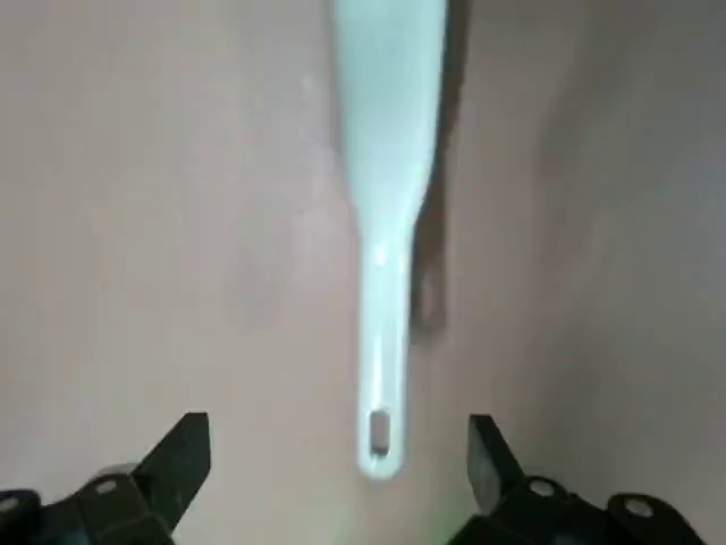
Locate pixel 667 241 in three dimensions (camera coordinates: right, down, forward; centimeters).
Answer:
(16.1, -2.0, 23.2)

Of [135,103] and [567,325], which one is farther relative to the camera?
[567,325]

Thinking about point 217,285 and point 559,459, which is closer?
point 217,285

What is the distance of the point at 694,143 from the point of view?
0.677ft

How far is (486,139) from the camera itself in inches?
8.58

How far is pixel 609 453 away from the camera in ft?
1.045

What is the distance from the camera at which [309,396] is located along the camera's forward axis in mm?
329

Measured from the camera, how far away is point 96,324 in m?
0.320

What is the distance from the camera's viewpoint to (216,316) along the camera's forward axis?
30.1 centimetres

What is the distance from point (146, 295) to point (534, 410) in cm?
28.0

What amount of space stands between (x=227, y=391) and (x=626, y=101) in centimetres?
31.4

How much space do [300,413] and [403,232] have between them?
0.658 feet

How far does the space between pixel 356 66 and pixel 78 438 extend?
41.5 centimetres

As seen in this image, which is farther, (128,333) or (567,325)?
(128,333)

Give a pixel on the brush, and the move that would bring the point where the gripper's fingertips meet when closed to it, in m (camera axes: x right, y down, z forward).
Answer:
[386, 215], offset (0.018, -0.079, 0.039)

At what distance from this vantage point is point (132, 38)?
216 millimetres

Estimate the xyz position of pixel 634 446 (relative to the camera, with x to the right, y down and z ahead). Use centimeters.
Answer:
(19.3, 12.0, 31.2)

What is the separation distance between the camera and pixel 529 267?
9.87 inches
